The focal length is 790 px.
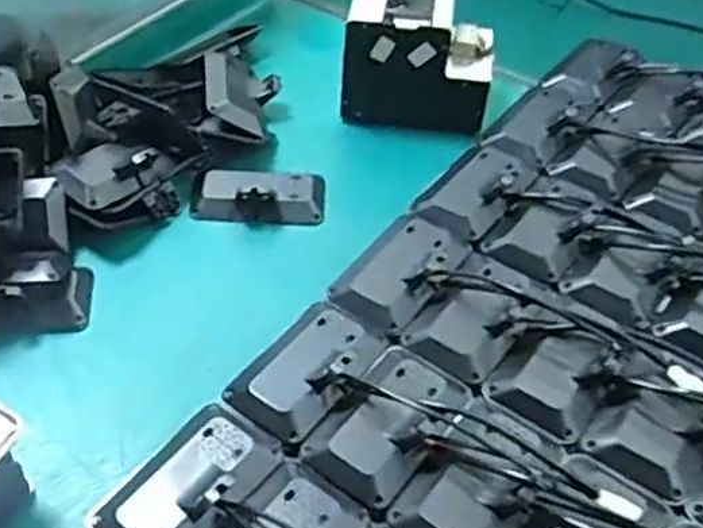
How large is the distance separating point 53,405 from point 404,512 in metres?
0.34

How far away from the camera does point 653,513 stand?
2.284 feet

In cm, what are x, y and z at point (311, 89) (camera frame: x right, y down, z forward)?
(-5.9, -23.7, 109.1)

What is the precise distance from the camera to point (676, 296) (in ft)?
2.73

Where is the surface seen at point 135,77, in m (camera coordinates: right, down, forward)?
(-0.293, -0.251, 1.047)

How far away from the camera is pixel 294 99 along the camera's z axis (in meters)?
1.07

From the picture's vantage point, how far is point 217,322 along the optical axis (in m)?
0.80

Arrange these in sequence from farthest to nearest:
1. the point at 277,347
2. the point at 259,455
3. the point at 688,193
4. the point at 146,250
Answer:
1. the point at 688,193
2. the point at 146,250
3. the point at 277,347
4. the point at 259,455

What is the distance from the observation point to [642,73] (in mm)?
1124

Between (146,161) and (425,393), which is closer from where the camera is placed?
(425,393)

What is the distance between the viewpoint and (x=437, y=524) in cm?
65.3

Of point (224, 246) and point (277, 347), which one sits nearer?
point (277, 347)

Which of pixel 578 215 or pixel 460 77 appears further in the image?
pixel 460 77

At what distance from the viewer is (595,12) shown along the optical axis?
1309 mm

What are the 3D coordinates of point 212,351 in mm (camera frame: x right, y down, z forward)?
(-139, 87, 772)

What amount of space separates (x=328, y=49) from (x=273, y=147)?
0.24 metres

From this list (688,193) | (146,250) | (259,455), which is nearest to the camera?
(259,455)

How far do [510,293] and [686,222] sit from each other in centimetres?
26.6

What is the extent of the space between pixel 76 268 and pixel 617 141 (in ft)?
2.14

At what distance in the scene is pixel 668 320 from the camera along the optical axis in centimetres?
82.2

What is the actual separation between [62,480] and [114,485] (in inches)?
1.84

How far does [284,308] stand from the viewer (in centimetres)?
82.5

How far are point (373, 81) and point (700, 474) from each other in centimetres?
57.4
